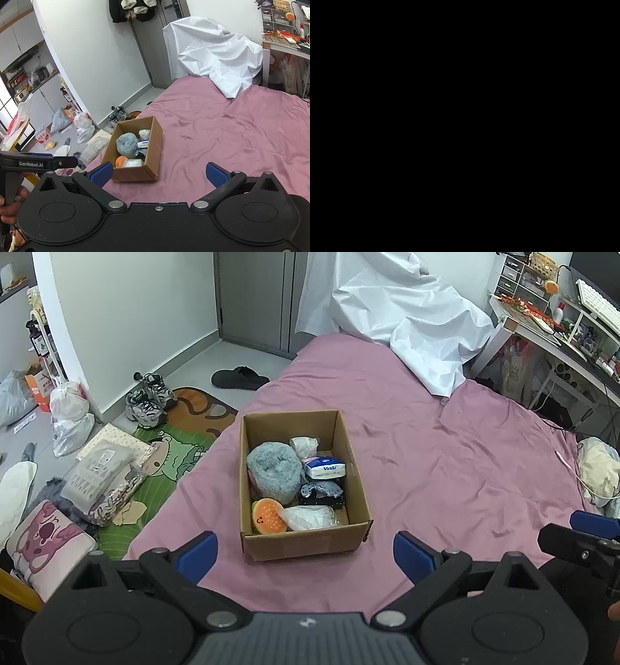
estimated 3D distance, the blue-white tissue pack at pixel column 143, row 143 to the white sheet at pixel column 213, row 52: 74.1 cm
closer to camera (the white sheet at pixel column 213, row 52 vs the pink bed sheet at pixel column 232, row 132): The pink bed sheet
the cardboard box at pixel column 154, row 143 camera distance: 43.1 cm
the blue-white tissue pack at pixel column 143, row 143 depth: 44.8 cm
